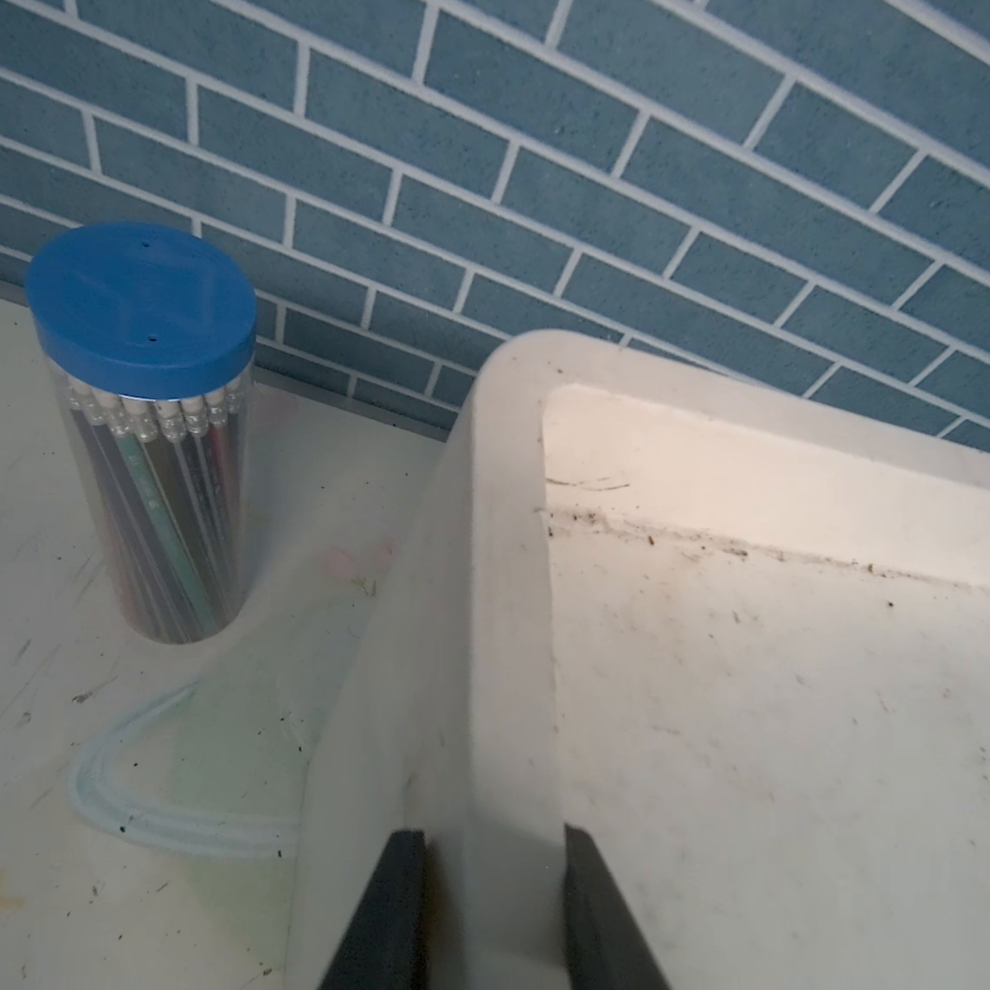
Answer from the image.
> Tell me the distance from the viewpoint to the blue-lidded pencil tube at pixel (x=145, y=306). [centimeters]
19.0 cm.
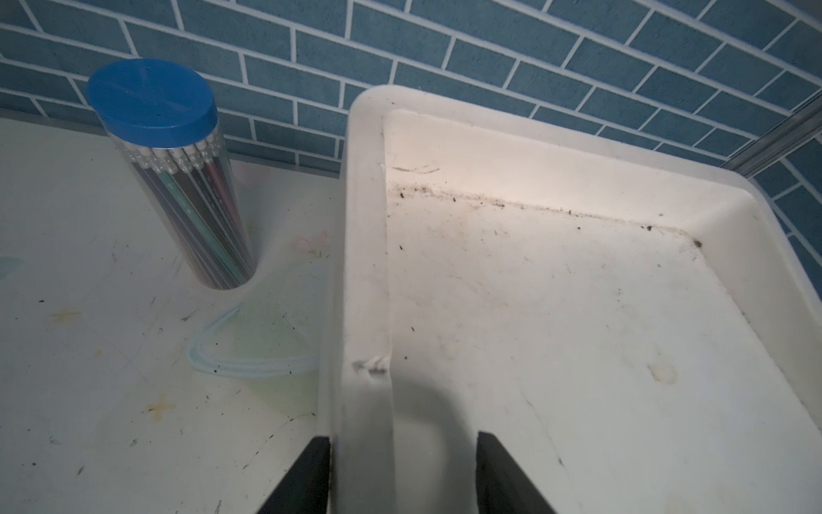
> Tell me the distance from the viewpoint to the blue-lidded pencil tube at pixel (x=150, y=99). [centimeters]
18.5 cm.
